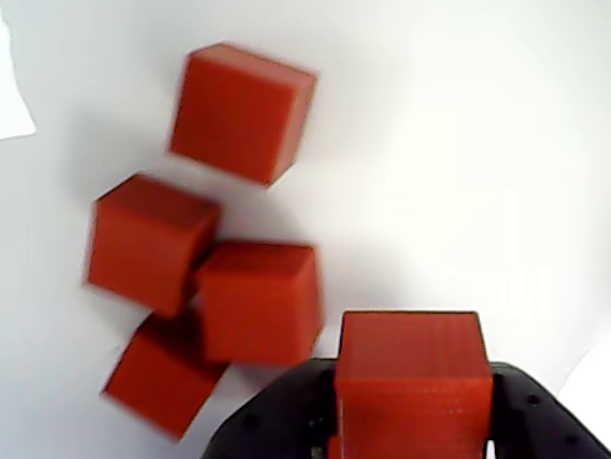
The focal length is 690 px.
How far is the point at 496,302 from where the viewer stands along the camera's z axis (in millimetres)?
155

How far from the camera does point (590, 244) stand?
0.476 feet

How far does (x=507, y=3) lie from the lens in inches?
5.25

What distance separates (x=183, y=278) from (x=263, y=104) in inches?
1.68

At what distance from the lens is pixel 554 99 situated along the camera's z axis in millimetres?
137

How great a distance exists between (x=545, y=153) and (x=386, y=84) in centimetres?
3.8

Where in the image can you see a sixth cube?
(412,403)

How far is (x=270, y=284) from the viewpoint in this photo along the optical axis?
14.6 centimetres

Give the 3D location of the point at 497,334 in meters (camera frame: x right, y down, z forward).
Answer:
(0.045, 0.025, 0.157)

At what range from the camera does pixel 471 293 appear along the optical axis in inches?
6.16

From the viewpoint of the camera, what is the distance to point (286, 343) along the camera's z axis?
149 millimetres

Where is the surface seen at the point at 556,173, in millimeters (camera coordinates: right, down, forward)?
(55, -13, 142)

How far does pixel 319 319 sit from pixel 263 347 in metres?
0.019

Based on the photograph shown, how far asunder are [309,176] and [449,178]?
32 millimetres

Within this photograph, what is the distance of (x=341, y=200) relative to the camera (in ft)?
0.516
